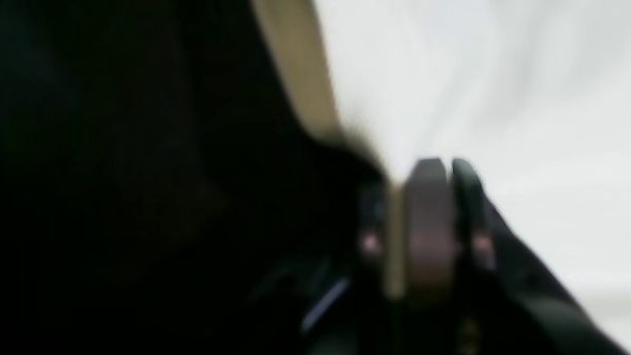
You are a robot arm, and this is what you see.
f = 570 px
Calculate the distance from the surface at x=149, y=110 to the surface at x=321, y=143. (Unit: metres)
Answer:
Approximately 0.040 m
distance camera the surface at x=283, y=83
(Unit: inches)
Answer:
Approximately 5.5 in
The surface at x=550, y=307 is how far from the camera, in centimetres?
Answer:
Approximately 7.2 cm
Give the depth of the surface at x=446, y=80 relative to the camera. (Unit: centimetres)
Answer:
Approximately 13.6 cm
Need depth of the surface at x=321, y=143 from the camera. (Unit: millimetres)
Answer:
Approximately 136 mm
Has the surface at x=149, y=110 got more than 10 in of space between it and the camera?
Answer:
No
